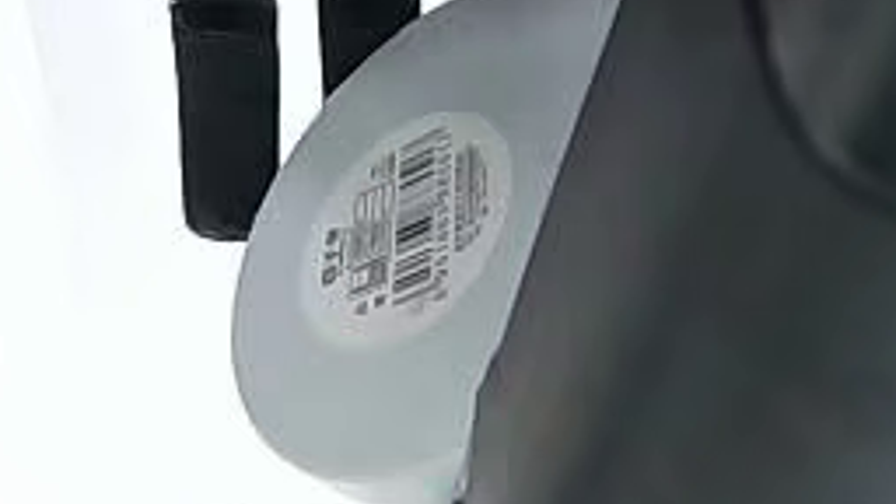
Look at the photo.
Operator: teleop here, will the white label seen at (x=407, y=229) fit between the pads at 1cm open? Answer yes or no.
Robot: No
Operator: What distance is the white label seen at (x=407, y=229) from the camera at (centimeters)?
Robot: 11.4
